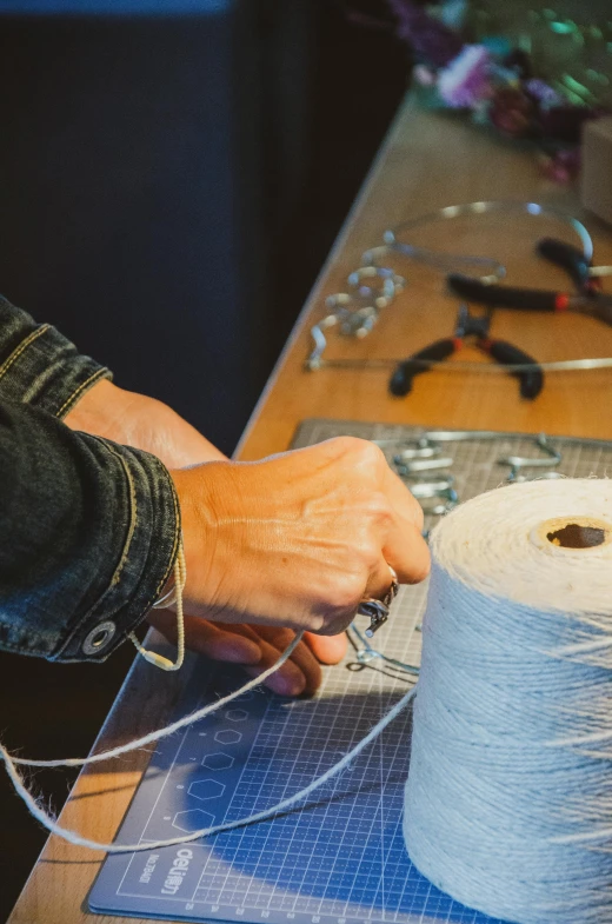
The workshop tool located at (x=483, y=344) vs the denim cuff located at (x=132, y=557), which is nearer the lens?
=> The denim cuff, by the look of it.
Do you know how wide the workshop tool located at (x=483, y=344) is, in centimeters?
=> Close to 10 centimeters.
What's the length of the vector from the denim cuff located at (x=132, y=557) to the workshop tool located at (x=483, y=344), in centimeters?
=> About 52 centimeters, straight-line.
